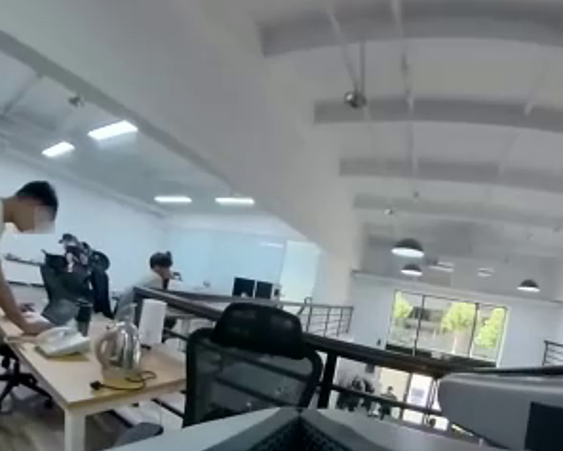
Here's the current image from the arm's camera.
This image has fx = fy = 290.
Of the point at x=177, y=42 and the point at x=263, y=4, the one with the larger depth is the point at x=263, y=4.
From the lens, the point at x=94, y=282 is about 2.14 metres away.
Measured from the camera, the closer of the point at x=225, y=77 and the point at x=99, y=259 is the point at x=99, y=259.
